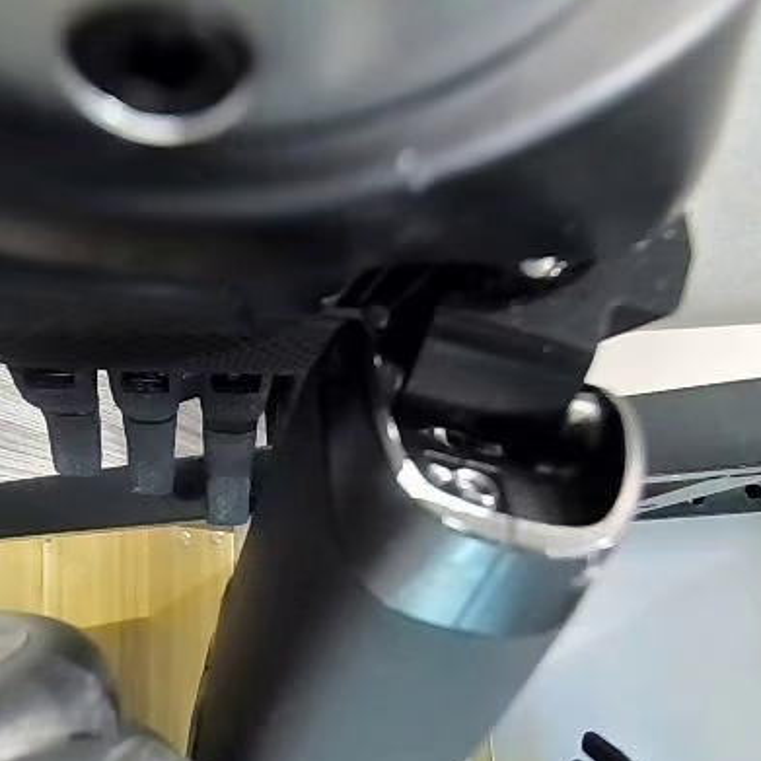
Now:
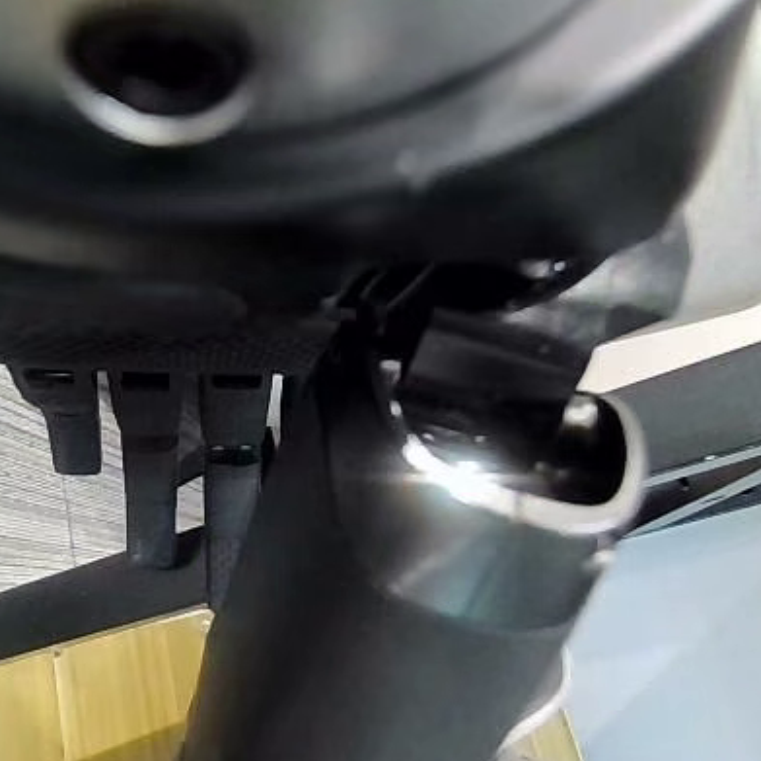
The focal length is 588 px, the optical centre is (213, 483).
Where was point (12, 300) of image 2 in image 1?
on the gripper
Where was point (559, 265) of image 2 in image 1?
on the gripper
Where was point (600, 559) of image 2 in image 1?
on the gripper
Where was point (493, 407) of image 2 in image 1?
on the gripper
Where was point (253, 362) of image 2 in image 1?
on the gripper
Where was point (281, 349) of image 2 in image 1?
on the gripper
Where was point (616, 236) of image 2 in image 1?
on the gripper
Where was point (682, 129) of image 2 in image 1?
on the gripper
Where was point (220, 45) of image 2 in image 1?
on the gripper
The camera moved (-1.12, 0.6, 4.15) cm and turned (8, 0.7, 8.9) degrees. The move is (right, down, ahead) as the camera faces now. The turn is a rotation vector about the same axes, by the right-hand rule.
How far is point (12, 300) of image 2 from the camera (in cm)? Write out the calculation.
Same point in image 1: it moves with the camera, so can't triangulate
Estimated depth ≈ 6.1 cm
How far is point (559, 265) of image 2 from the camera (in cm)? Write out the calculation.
Same point in image 1: it moves with the camera, so can't triangulate
Estimated depth ≈ 5.7 cm
